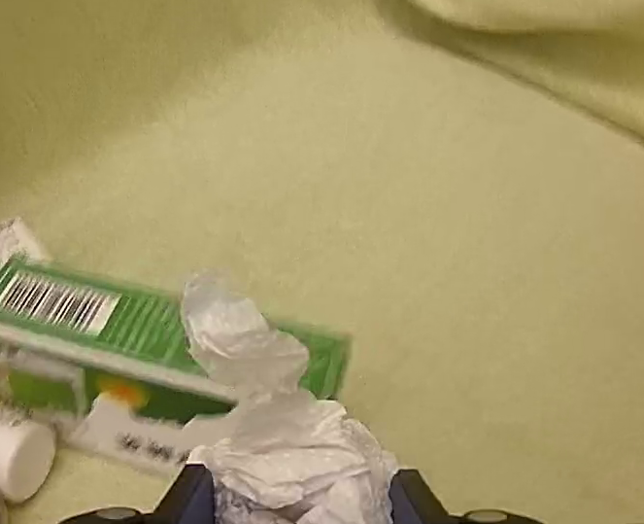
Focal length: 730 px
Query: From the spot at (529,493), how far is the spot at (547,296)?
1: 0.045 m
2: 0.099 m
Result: 2
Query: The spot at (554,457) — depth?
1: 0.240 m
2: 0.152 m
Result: 1
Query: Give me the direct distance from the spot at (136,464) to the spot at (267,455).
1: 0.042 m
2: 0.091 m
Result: 2
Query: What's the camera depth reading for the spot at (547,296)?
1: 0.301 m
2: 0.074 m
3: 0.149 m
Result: 1
